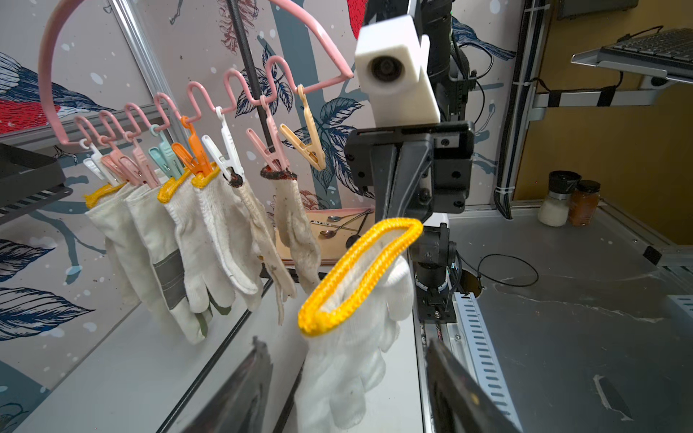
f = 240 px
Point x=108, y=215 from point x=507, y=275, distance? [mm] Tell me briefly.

Straight-line distance, point x=108, y=215 to point x=507, y=275: 709 mm.

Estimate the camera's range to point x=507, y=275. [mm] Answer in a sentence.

The distance between the lens and point x=507, y=275 is 548 mm.

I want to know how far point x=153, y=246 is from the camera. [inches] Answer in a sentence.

Looking through the camera, point x=153, y=246 is about 12 in away.

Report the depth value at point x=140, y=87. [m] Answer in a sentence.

Looking through the camera, point x=140, y=87 is about 0.73 m away.

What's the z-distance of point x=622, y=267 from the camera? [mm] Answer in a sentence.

From where the picture was taken, point x=622, y=267 is about 521 mm away.

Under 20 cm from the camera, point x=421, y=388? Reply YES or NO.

NO

